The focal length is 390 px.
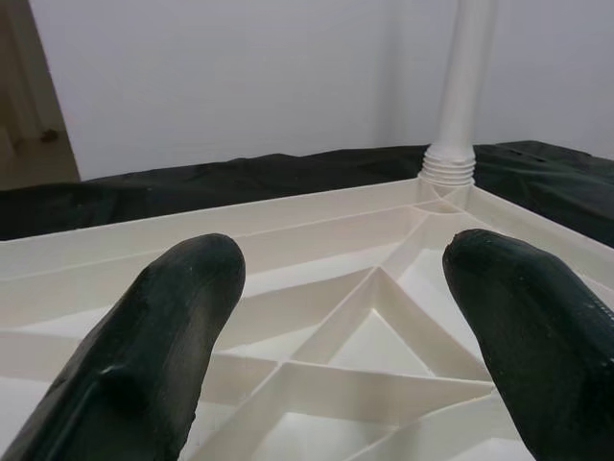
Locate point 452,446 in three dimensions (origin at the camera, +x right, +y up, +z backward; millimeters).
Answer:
(59, -90, -161)

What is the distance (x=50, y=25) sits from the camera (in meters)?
0.374

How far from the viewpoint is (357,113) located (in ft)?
1.663

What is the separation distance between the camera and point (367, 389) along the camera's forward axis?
17.9 cm

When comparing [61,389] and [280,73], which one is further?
[280,73]

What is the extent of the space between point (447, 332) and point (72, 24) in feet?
1.433

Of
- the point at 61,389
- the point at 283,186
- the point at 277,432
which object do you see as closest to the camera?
the point at 61,389

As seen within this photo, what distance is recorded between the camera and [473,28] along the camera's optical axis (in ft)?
1.083

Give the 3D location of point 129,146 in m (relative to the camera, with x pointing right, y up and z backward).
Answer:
(-0.205, 0.094, -0.435)

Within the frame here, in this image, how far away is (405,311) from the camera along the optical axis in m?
0.232

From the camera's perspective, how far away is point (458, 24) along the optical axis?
0.342 meters

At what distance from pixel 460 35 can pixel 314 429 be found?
338 mm

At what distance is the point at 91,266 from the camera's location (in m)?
0.231

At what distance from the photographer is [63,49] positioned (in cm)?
38.4

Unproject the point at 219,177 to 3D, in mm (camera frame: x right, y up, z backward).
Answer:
(-102, 58, -426)

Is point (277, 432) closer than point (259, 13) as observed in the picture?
Yes

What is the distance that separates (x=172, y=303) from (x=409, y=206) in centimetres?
27.2

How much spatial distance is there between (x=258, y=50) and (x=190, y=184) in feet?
0.570

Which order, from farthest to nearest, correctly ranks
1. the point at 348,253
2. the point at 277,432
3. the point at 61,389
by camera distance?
1. the point at 348,253
2. the point at 277,432
3. the point at 61,389

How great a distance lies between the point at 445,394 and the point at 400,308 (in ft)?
0.202

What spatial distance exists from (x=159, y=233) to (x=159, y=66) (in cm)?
24.0

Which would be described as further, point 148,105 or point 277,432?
point 148,105

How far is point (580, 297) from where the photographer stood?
0.065 meters
